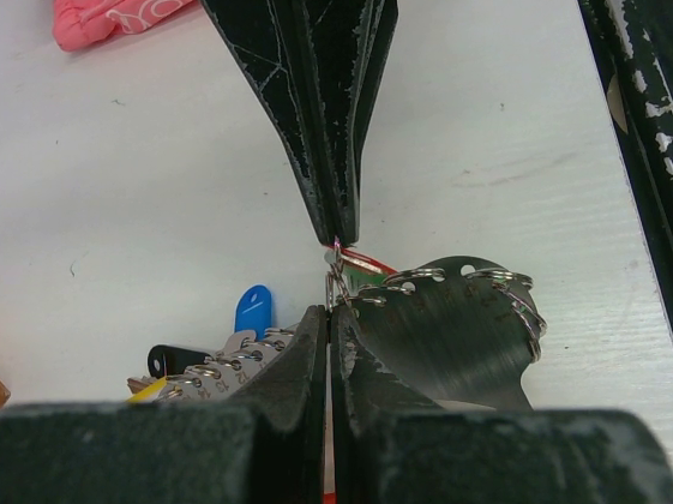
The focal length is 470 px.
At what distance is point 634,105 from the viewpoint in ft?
0.671

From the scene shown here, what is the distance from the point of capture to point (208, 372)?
0.168 m

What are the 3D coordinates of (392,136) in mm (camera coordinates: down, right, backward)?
(-60, 29, -243)

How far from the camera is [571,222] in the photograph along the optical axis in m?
0.192

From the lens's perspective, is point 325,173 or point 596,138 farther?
point 596,138

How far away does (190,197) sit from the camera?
27.8cm

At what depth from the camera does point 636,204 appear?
187 millimetres

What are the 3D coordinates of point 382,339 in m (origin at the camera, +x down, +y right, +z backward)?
(0.026, 0.014, -0.142)

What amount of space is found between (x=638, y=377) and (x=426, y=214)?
0.344 ft

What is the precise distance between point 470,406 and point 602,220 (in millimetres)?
102

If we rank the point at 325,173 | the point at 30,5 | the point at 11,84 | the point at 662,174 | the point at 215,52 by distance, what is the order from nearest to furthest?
the point at 325,173 → the point at 662,174 → the point at 215,52 → the point at 11,84 → the point at 30,5

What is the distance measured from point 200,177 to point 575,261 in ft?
0.678

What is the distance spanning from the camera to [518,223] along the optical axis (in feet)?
0.657

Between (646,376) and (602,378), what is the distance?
0.014m

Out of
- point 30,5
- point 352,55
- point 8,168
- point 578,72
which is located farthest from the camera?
point 30,5

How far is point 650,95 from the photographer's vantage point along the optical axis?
201 millimetres

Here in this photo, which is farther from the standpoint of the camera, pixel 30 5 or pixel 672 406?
pixel 30 5

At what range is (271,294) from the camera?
229mm

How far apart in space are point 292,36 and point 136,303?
20.1 centimetres

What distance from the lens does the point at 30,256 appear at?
30.8 centimetres

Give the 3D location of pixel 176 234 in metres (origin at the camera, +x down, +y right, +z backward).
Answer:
(-0.010, -0.092, -0.269)

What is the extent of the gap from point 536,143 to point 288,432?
0.208 meters

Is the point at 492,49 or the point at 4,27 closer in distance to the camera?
the point at 492,49
